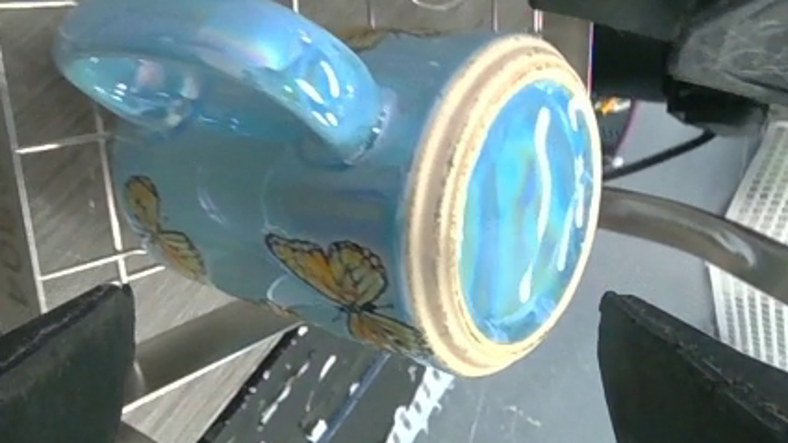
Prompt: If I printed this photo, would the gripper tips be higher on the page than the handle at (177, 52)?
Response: no

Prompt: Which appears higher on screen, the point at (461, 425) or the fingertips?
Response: the fingertips

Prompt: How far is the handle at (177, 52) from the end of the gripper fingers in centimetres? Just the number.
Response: 6.1

